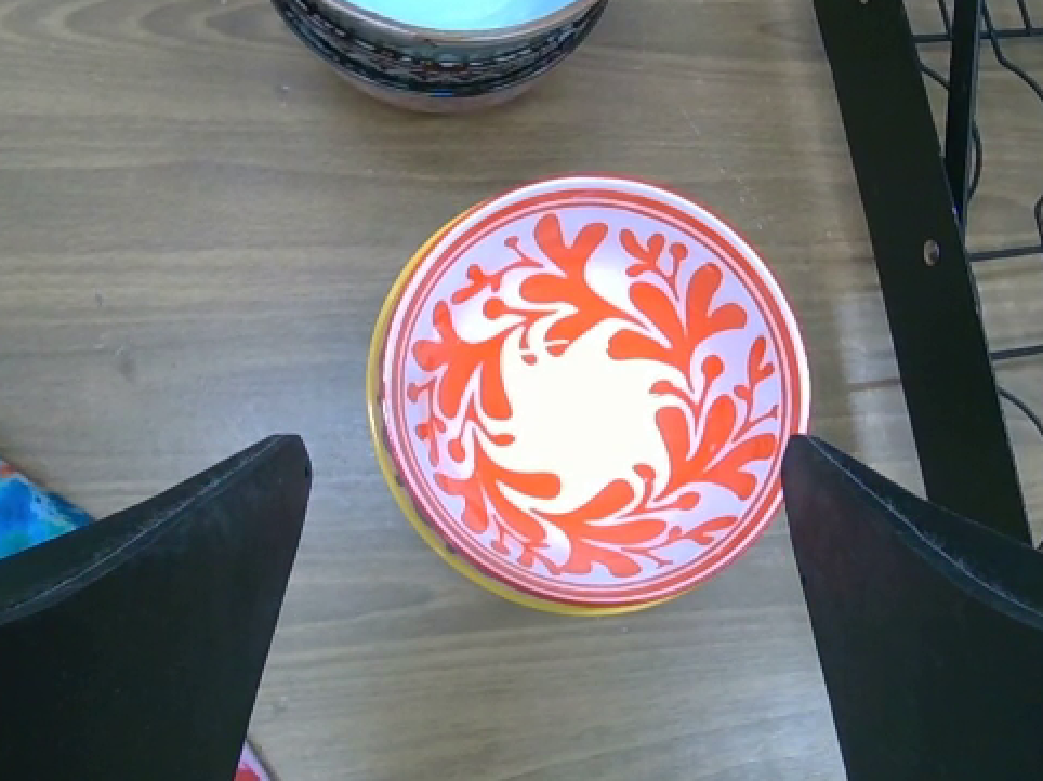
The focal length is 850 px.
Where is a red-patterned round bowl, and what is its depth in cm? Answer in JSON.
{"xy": [596, 371], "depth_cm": 26.9}
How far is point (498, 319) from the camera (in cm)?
25.8
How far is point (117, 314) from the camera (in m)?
0.289
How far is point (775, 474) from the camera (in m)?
0.228
